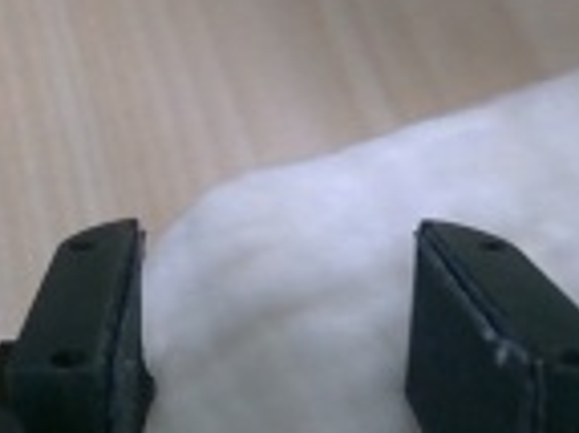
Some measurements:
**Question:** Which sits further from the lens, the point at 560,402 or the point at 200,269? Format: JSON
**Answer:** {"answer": "point at 200,269"}

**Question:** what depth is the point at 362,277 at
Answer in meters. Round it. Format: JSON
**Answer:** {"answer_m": 0.13}

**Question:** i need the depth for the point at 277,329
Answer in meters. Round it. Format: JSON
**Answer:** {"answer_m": 0.13}

